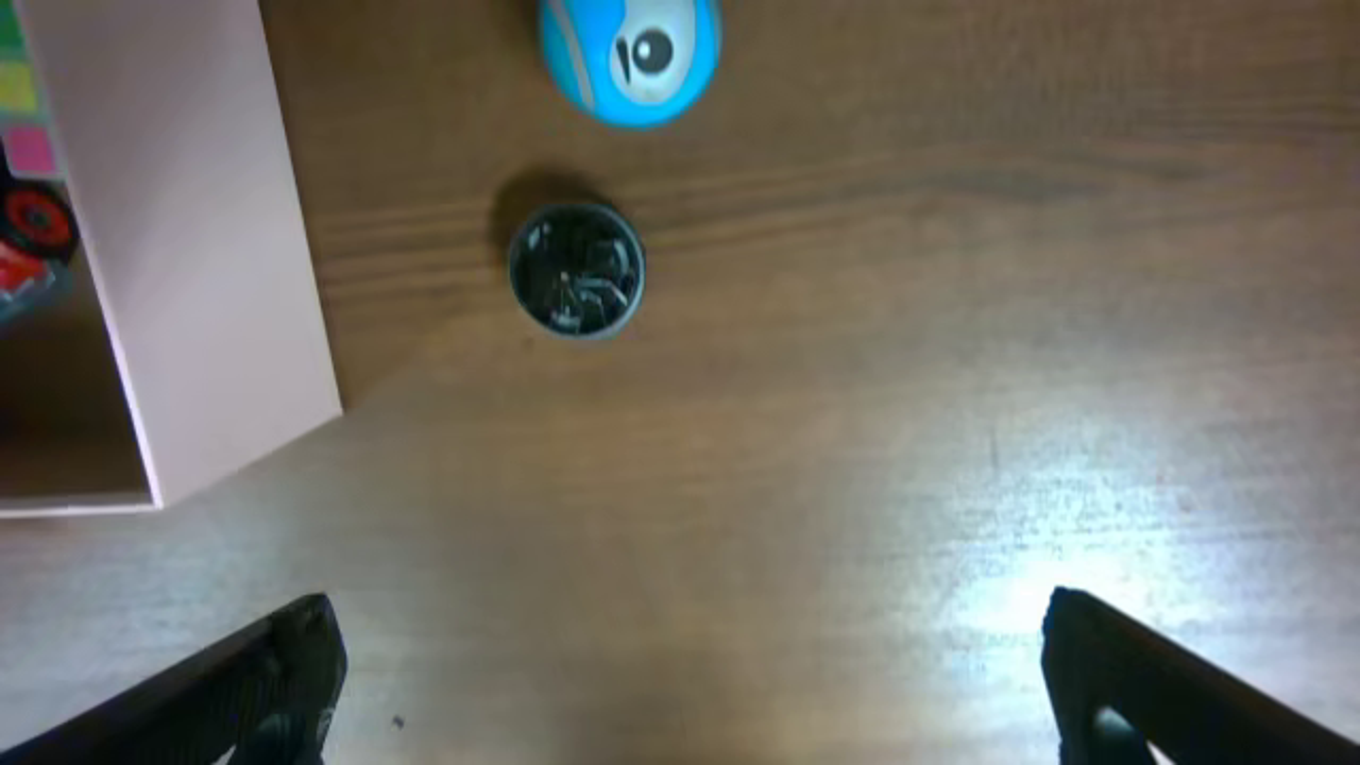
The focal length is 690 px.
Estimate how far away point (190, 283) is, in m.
0.22
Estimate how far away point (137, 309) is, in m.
0.20
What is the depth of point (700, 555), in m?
0.31
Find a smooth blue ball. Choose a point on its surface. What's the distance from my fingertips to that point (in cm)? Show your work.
Where the fingertips would meet: pixel (672, 633), depth ≈ 9.5 cm
Smooth blue ball: pixel (630, 49), depth ≈ 20.7 cm
Forward = object depth - fingertip depth = 20.7 - 9.5 = 11.2 cm
Right of the fingertips ≈ -1.3 cm
Down from the fingertips ≈ -13.4 cm
Total distance = sqrt(forward^2 + right^2 + down^2) = sqrt(11.2^2 + (-1.3)^2 + (-13.4)^2) = 17.5 cm
